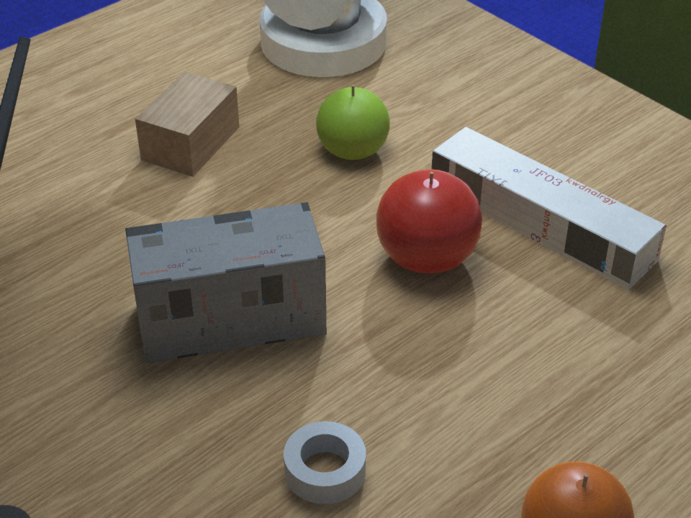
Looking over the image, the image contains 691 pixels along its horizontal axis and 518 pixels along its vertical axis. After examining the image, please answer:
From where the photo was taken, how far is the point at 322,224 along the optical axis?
3.328 feet

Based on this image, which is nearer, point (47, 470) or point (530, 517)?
point (530, 517)

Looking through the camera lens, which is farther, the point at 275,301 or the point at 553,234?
the point at 553,234

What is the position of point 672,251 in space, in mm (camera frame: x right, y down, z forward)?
(262, -6, 989)

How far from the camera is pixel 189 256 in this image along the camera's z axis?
0.868 m

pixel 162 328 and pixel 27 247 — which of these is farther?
pixel 27 247

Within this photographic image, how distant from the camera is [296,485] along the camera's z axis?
0.805 meters

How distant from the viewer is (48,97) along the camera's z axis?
114.9 cm

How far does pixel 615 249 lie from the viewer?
94.1 cm

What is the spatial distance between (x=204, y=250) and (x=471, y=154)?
26.4 cm

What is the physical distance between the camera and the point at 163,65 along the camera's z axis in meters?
1.188

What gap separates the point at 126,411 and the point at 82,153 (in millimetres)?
307

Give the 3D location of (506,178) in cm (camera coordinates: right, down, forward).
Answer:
(13.0, -6.5, 99.6)

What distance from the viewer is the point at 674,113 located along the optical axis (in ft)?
3.704

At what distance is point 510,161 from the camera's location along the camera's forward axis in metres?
1.013

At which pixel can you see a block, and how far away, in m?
[188,123], 1.043 m

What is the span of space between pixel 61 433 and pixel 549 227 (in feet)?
1.331

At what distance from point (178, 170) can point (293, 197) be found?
105 mm
